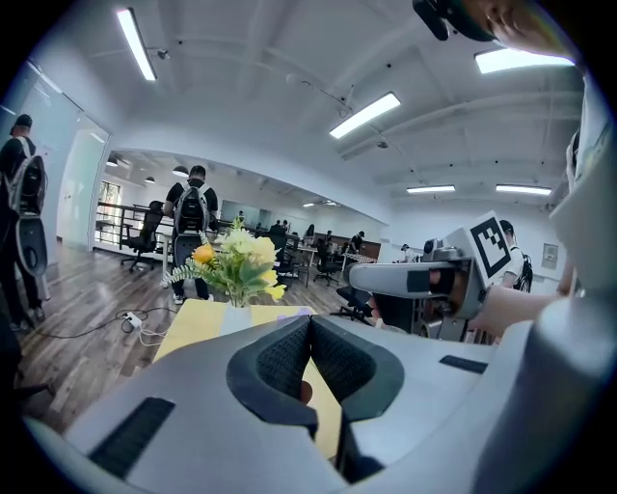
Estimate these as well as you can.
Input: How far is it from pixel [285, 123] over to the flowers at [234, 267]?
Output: 14.0 feet.
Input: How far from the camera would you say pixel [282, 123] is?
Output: 10.1 feet.
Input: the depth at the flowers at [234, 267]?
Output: 0.8 feet.
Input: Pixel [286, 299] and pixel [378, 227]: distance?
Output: 16.6 feet.
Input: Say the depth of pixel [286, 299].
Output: 8.3 feet.
